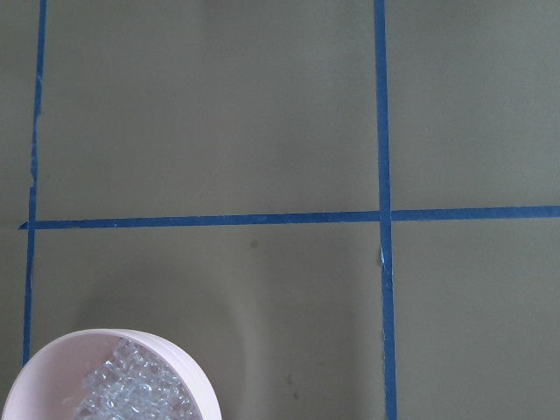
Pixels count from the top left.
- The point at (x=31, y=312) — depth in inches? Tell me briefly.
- Approximately 18.5 inches.
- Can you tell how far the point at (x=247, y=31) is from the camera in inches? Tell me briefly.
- 17.1 inches.
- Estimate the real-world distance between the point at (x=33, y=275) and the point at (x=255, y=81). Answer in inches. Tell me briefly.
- Around 13.4 inches.
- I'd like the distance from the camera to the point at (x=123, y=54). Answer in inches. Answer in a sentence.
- The depth is 18.4 inches.
